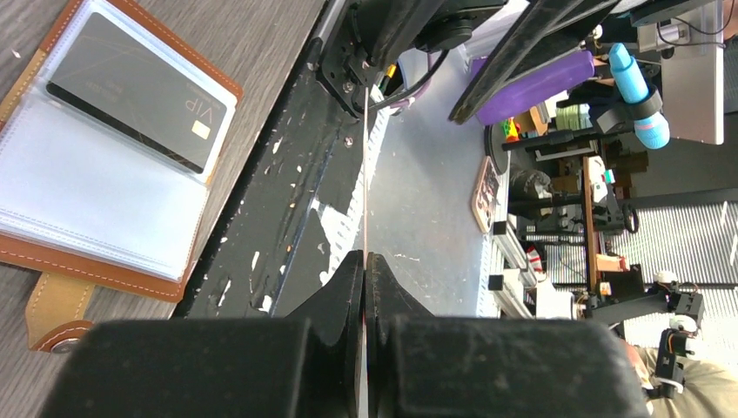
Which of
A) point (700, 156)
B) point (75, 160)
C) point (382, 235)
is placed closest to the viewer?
point (75, 160)

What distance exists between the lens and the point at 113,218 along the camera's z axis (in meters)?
0.186

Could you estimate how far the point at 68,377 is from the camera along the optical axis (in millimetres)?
31

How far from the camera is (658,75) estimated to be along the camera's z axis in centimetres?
80.9

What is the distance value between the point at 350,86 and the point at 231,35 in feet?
0.431

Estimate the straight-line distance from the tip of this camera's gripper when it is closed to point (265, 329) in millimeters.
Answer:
117

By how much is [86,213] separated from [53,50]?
8.2 cm

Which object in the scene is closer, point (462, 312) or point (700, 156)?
point (462, 312)

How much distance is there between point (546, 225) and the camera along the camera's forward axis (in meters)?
3.713

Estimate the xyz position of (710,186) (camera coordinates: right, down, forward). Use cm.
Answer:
(306.2, -20.8, 333.4)

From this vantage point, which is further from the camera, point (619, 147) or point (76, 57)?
point (619, 147)

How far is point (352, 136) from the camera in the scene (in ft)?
1.255

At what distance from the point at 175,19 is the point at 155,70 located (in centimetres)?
5.0

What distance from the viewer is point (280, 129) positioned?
1.014 feet

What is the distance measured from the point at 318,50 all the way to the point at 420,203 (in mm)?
228

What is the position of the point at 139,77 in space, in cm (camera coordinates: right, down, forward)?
(-12.9, -7.4, 21.0)

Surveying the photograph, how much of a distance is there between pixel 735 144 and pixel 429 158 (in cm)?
443.8

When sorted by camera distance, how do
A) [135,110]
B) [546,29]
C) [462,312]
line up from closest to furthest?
[546,29] < [135,110] < [462,312]

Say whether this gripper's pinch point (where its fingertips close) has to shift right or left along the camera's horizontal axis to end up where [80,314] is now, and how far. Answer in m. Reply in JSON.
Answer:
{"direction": "left", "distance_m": 0.130}

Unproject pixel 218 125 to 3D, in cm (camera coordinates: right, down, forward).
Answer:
(-10.0, -5.6, 25.0)

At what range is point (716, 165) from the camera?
340.9 cm

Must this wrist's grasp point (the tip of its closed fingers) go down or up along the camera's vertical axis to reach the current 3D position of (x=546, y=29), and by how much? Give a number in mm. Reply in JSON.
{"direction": "up", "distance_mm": 74}

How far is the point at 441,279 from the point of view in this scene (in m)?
0.521

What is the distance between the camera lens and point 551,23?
0.114 metres

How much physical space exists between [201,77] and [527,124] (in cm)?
95.3

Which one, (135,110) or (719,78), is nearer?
(135,110)

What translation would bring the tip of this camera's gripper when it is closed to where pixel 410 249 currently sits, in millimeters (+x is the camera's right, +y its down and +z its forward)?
(54, 30, 311)
